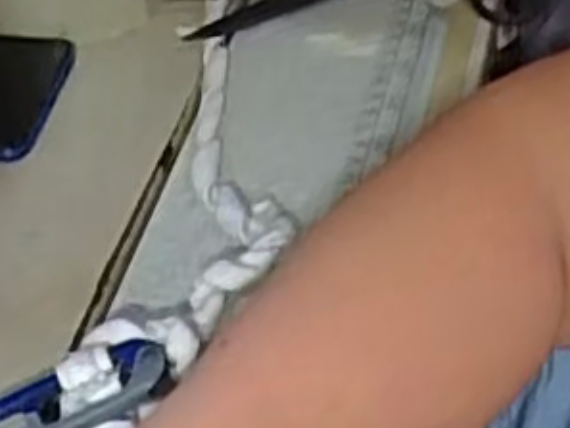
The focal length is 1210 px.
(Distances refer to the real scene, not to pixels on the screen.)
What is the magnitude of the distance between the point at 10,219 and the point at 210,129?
0.289 ft

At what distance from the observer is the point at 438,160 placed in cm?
38.7

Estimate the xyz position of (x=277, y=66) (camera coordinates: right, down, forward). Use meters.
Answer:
(-0.003, -0.066, 0.534)

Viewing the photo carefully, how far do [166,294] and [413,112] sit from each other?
13.9cm

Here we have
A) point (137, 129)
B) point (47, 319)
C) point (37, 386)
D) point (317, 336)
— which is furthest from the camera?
point (137, 129)

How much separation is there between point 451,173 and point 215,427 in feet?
0.364

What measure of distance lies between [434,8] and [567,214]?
0.212 meters

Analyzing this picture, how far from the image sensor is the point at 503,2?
1.857 ft

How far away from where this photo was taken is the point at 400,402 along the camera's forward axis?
354 millimetres

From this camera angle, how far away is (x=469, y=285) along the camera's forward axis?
36.3 cm

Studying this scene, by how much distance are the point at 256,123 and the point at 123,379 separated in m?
0.151

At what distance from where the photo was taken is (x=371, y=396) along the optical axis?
0.350 meters

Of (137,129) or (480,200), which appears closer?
(480,200)

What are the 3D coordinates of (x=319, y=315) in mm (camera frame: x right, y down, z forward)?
(10, 29, 353)

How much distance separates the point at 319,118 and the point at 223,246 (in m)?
0.086

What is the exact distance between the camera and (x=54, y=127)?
0.508 m

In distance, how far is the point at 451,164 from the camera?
384mm

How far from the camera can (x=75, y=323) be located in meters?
0.438

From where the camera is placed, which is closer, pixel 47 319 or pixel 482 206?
pixel 482 206

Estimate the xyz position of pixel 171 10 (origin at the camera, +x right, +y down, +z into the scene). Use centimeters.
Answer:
(-5.3, -9.5, 56.0)

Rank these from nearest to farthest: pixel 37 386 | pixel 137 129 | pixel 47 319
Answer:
pixel 37 386, pixel 47 319, pixel 137 129

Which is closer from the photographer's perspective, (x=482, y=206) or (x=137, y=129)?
(x=482, y=206)

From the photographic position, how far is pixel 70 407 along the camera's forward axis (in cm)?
39.8
